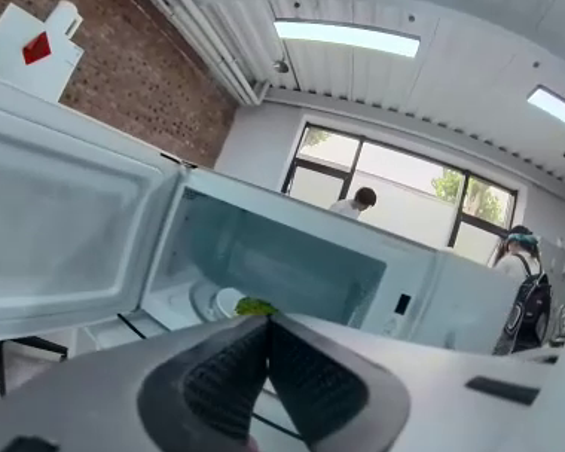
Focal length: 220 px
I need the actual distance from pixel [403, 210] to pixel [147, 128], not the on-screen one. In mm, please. 3287 millimeters
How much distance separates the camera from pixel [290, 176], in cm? 327.0 centimeters
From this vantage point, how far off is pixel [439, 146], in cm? 254.6 centimeters
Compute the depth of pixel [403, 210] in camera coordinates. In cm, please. 290.0 centimeters
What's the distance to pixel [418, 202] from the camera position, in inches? 112.4 inches
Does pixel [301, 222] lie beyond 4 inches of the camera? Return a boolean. True
